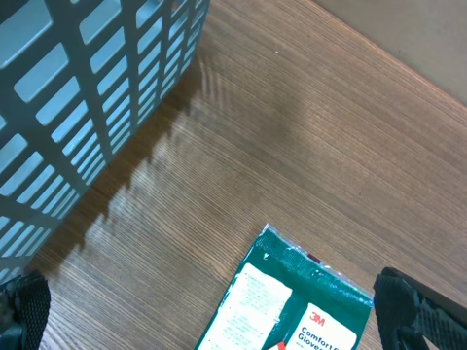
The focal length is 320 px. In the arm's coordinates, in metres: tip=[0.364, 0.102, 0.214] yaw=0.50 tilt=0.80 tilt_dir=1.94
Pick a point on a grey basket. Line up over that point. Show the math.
Grey basket: pixel (39, 77)
Spot straight below the gripper: (182, 285)
Gap right in the picture ≈ -0.070 m
Gap up in the picture ≈ 0.079 m
Picture right, in the arm's axes = (cos(yaw), sin(yaw)) = (cos(0.50), sin(0.50)) = (0.878, 0.479)
Picture up, in the arm's axes = (-sin(yaw), cos(yaw)) = (-0.479, 0.878)
Move = gap right × picture right + gap up × picture up = -0.070 × (0.878, 0.479) + 0.079 × (-0.479, 0.878) = (-0.099, 0.036) m
New position = tip + move = (0.364, 0.102) + (-0.099, 0.036) = (0.265, 0.138) m
Distance to move = √((-0.099)² + 0.036²) = 0.105 m
Already lined up (within 0.02 m)? 0.105 ≥ 0.02, so no
